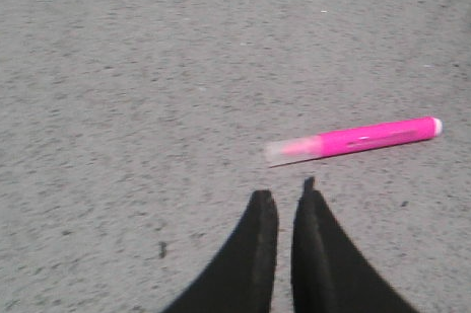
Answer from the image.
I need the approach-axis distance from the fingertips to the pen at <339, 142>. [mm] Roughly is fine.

190 mm

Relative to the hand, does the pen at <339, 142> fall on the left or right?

Right

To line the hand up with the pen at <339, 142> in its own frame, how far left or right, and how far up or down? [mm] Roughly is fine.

36 mm right / 76 mm down

